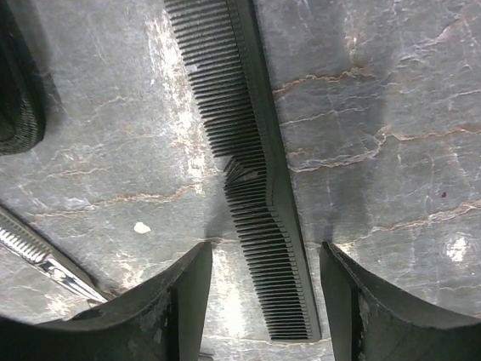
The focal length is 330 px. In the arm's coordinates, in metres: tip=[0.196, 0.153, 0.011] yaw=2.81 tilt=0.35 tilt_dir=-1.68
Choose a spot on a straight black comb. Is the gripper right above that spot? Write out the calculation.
Straight black comb: pixel (255, 169)
Going straight down, the gripper lands at: (266, 246)
Offset right in the image ≈ -0.004 m
Offset up in the image ≈ 0.038 m
Image right, in the arm's axes = (cos(yaw), sin(yaw)) = (cos(2.81), sin(2.81)) = (-0.946, 0.326)
Image up, in the arm's axes = (-sin(yaw), cos(yaw)) = (-0.326, -0.946)
Move = offset right · image right + offset up · image up = -0.004 · (-0.946, 0.326) + 0.038 · (-0.326, -0.946) = (-0.009, -0.037) m
Target = tip + move = (0.196, 0.153) + (-0.009, -0.037) = (0.187, 0.116) m
Distance to move = √((-0.009)² + (-0.037)²) = 0.038 m
Lined up (within 0.02 m)? 0.038 ≥ 0.02, so no
